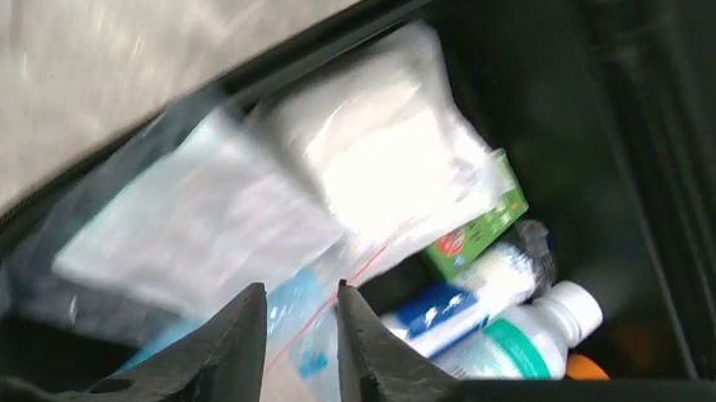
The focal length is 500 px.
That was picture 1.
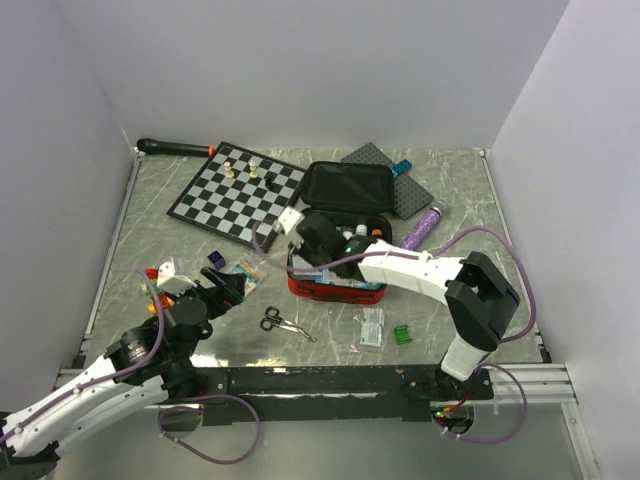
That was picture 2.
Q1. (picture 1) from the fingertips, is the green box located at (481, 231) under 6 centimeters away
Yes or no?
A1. No.

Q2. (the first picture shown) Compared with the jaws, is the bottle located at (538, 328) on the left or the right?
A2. right

